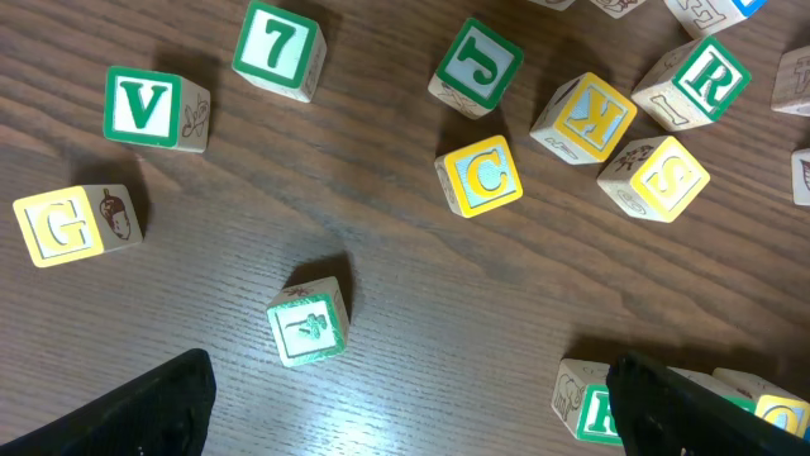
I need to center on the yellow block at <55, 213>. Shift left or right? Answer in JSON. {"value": "left"}
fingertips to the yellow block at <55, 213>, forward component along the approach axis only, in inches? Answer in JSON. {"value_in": 3.4}
